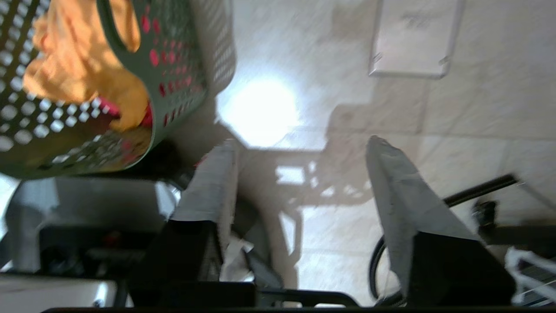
range to the spot at pixel (82,125) - 53.5 cm
direct distance the spot at pixel (96,141)–the spot at pixel (39,234) - 18.2 cm
depth reading for the spot at pixel (32,45) - 47.2 cm
the spot at pixel (217,108) to the spot at pixel (283,112) dist - 15.4 cm
the spot at pixel (105,257) camera distance - 48.1 cm
depth to the spot at pixel (39,234) - 47.6 cm
